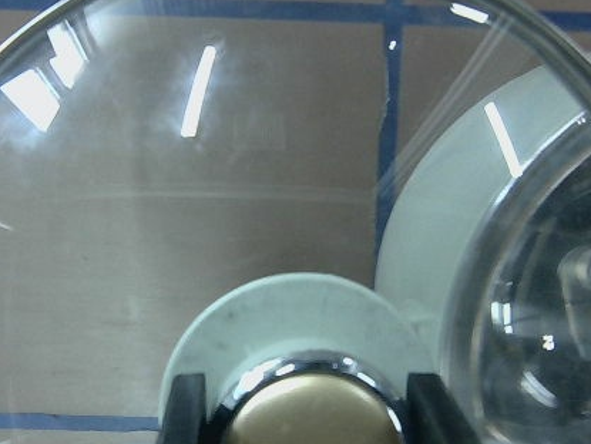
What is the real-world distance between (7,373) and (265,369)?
28.6cm

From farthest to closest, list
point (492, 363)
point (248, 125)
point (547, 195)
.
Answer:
point (248, 125), point (492, 363), point (547, 195)

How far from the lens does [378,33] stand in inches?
13.92

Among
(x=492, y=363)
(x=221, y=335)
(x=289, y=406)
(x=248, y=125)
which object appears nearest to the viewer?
(x=289, y=406)

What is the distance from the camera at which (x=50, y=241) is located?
1.169ft

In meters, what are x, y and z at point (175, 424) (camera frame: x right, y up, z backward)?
(-0.023, -0.039, -0.125)

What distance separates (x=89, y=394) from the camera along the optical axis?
14.70 inches

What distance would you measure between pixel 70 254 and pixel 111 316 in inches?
1.64

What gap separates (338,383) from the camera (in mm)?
131

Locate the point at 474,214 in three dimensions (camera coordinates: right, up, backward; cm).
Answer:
(5.7, 0.2, -21.7)

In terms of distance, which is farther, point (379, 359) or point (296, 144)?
point (296, 144)

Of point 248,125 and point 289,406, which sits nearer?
point 289,406

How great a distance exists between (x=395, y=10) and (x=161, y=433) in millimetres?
284

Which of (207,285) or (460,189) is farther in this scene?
(207,285)

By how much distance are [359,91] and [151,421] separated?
219mm

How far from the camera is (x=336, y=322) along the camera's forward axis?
5.90 inches

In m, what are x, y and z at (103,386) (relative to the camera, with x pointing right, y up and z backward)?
(-0.110, -0.094, -0.373)

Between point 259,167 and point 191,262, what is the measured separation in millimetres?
65

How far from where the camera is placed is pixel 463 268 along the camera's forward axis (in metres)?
0.214

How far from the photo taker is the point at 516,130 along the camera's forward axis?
0.212 metres

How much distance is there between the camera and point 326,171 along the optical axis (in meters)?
0.362

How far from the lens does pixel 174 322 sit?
1.210ft

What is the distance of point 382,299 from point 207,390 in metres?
0.045
